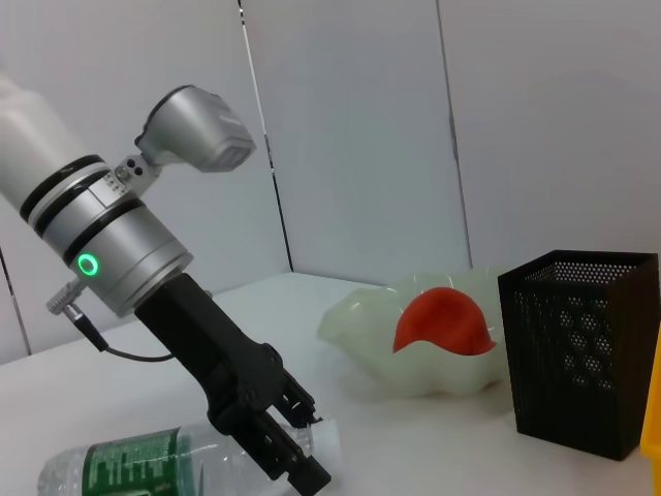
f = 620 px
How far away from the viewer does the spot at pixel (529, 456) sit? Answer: 394 mm
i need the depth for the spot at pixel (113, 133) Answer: 871 mm
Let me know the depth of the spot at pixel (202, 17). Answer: 928 mm
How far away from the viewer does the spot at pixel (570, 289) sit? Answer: 365 mm
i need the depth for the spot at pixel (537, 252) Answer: 641 mm
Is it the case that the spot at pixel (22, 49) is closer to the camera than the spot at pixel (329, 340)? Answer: no
